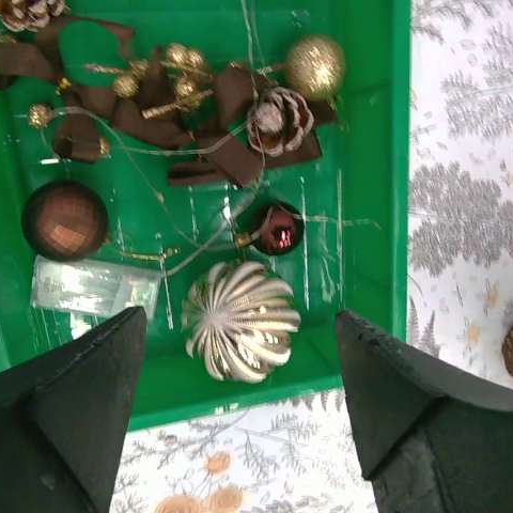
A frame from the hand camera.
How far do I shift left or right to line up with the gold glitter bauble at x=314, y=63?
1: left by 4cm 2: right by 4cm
2
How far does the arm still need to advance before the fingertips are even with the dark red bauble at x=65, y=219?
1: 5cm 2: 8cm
2
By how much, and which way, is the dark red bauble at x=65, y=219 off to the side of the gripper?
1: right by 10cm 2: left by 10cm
2
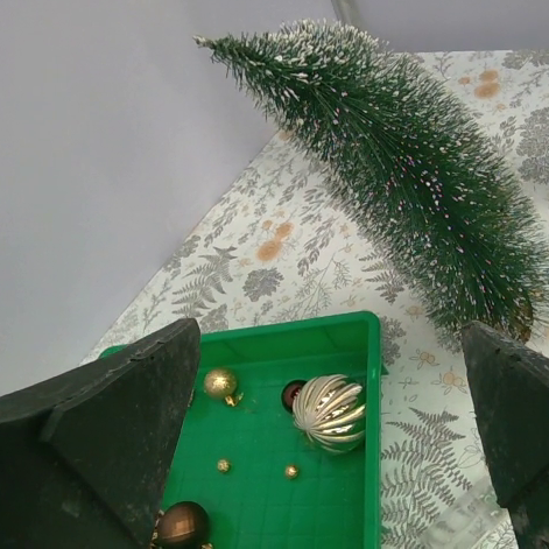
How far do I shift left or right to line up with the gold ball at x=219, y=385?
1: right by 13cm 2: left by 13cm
2
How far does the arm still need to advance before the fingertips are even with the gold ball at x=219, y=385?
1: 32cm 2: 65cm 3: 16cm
3
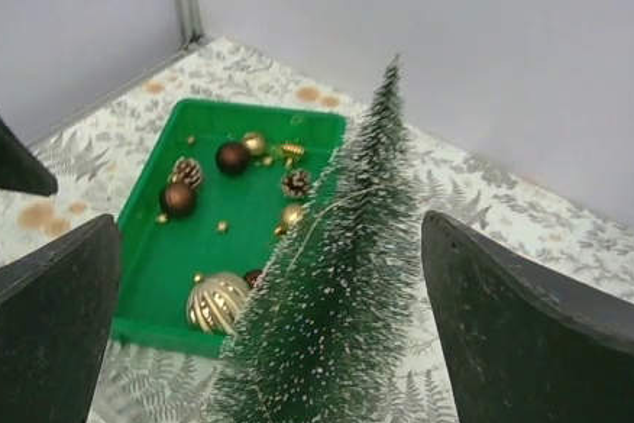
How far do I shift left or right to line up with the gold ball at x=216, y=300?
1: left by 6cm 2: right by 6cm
1
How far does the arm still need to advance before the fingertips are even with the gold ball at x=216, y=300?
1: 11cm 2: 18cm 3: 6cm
2
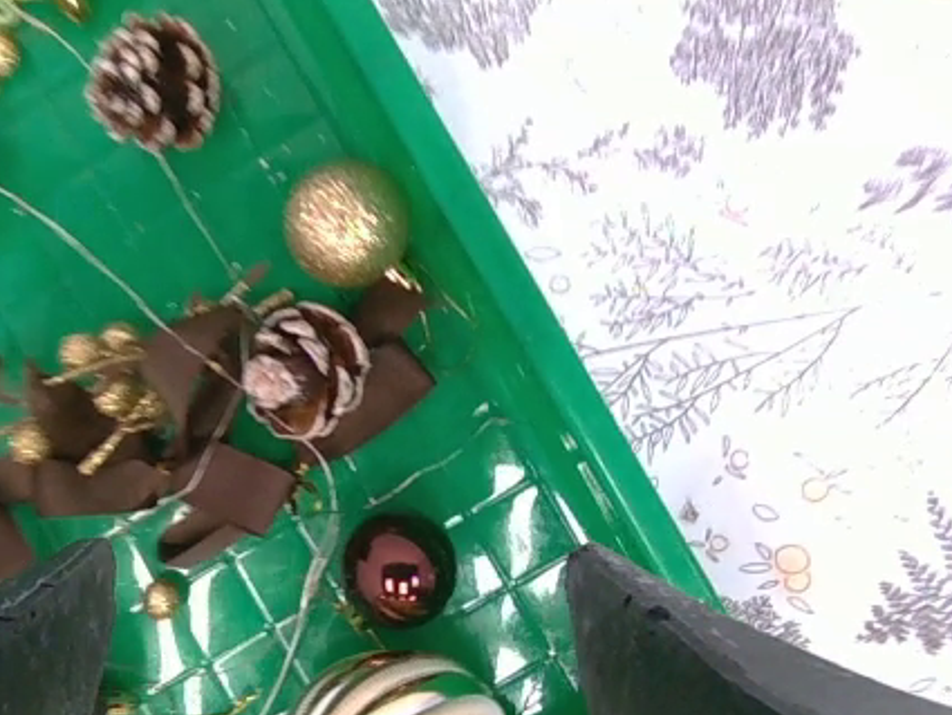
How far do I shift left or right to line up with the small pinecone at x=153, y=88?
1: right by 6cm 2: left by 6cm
2
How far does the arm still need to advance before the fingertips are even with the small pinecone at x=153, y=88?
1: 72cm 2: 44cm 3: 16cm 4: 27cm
3
